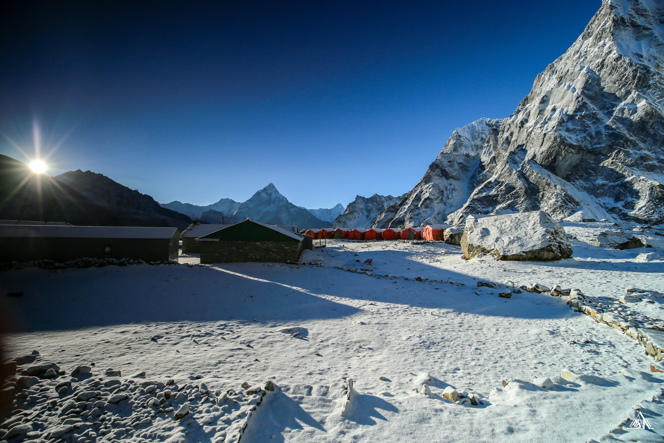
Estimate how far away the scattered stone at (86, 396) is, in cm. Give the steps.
Edge pixels: (76, 397), (96, 393)
True size ≈ 36.2 cm
Size in the image = √((96 - 76)² + (397 - 393)²) = 20 px
Focal length ≈ 250 px
Depth = focal length × true size / size in the image = 250 × 36.2 / 20 = 452.5 cm
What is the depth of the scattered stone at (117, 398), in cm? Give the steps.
Edge pixels: (107, 402), (125, 394)
True size ≈ 35.0 cm
Size in the image = √((125 - 107)² + (402 - 394)²) = 20 px
Depth = focal length × true size / size in the image = 250 × 35.0 / 20 = 437.5 cm
